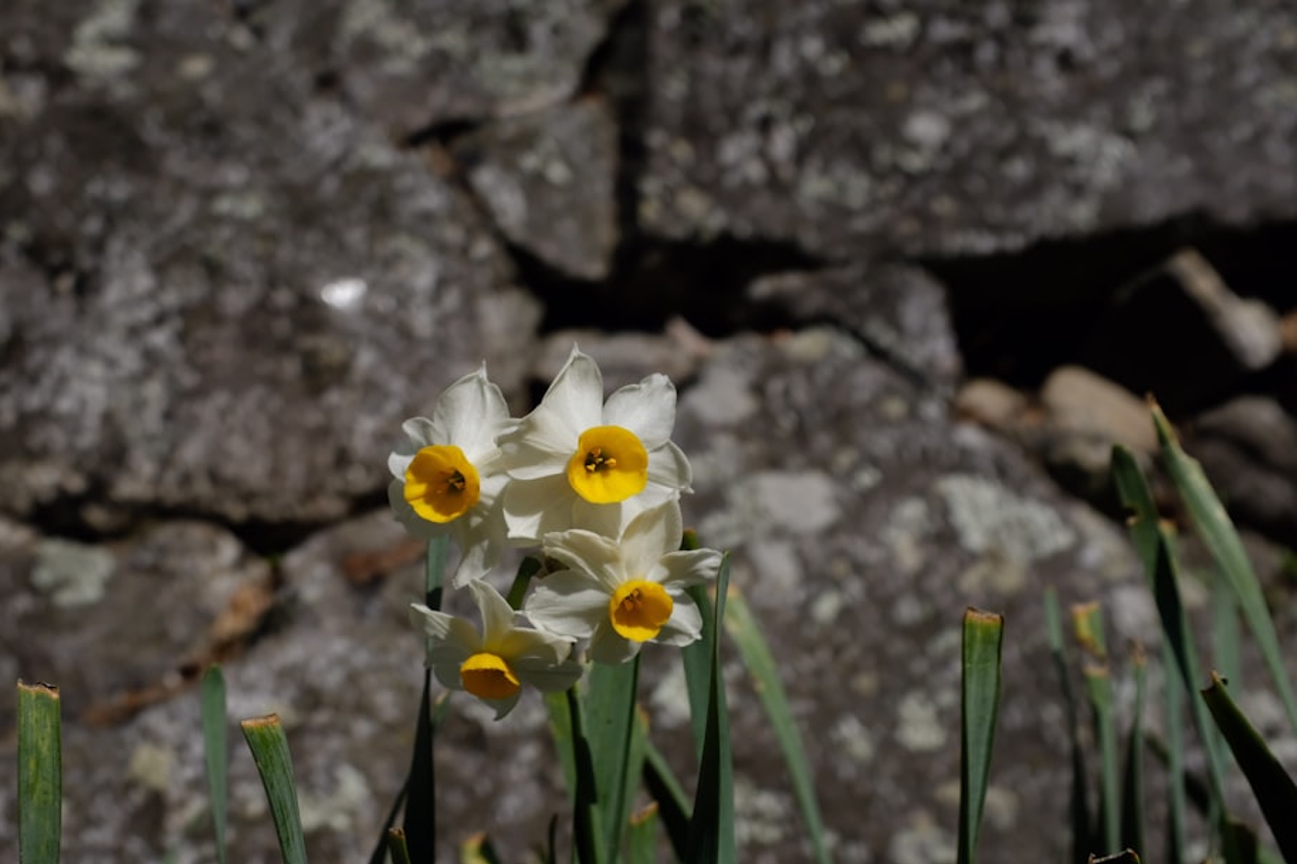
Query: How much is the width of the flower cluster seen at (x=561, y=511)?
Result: 62 millimetres
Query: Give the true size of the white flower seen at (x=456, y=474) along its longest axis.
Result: 38 millimetres
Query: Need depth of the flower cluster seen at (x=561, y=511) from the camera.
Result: 338 millimetres
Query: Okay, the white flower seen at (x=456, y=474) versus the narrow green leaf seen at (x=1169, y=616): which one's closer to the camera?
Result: the white flower
